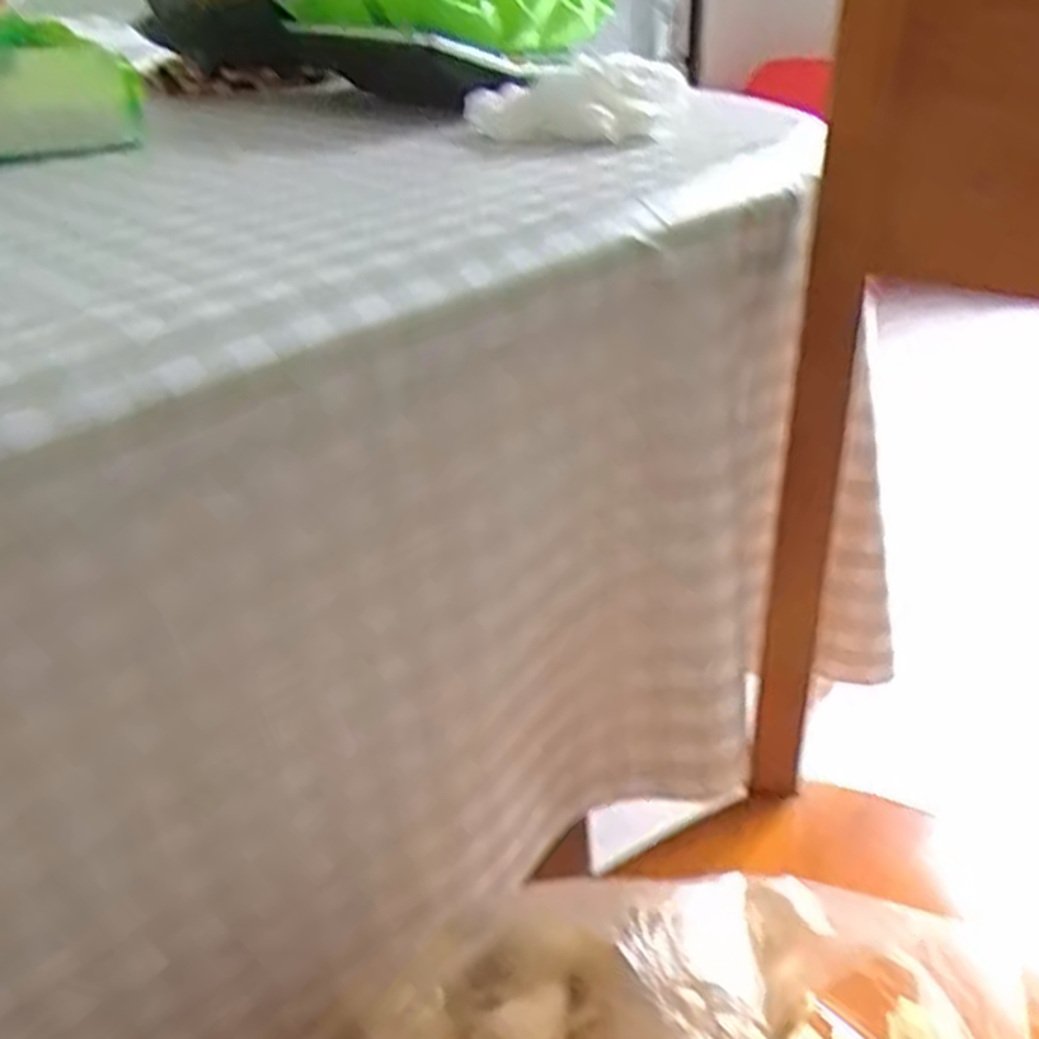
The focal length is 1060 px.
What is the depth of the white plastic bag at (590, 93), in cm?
53.5
